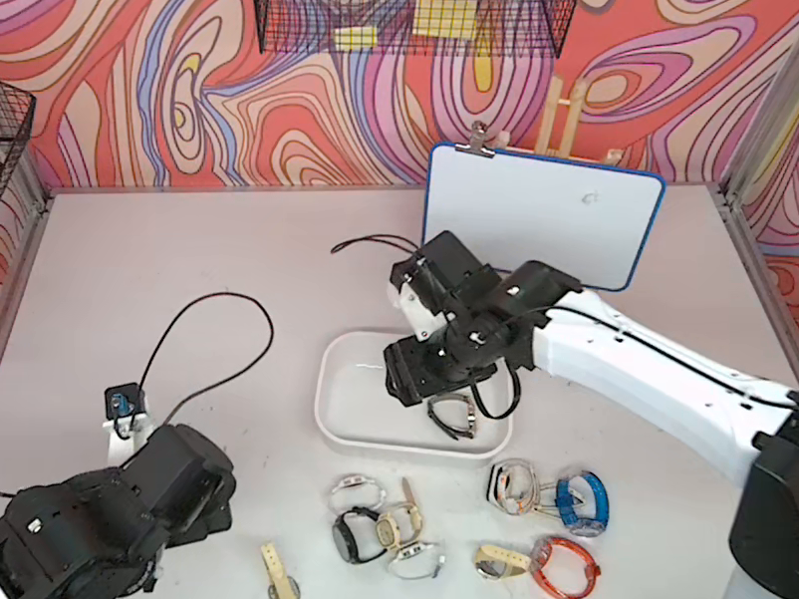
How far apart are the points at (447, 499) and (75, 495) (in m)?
0.515
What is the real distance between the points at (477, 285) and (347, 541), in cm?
35.8
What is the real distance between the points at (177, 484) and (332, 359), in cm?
44.2
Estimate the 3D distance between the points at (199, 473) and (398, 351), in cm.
26.2
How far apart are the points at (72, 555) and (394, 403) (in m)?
0.546
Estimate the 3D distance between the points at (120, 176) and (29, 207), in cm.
16.5
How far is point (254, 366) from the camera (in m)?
0.584
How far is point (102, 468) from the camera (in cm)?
54.1
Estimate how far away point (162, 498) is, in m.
0.522
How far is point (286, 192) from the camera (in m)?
1.268
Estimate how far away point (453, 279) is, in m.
0.654
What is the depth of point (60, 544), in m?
0.468
